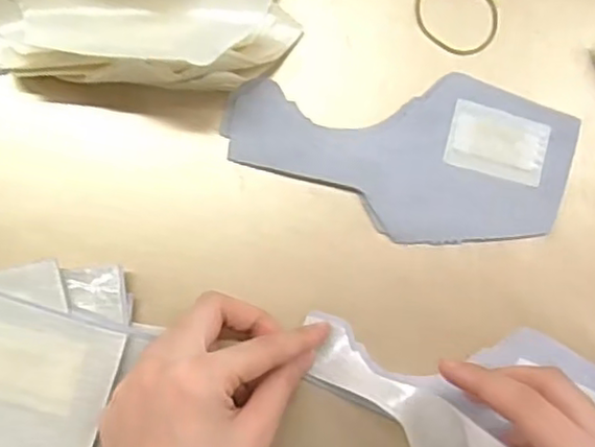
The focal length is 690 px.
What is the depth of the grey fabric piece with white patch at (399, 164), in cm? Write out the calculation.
Opposite edges: (227, 157), (574, 157)
Actual size ≈ 18.6 cm
Size in the image = 574 − 227 = 347 px
Distance = focal length × actual size ÷ size in the image = 690 × 18.6 ÷ 347 = 37.0 cm
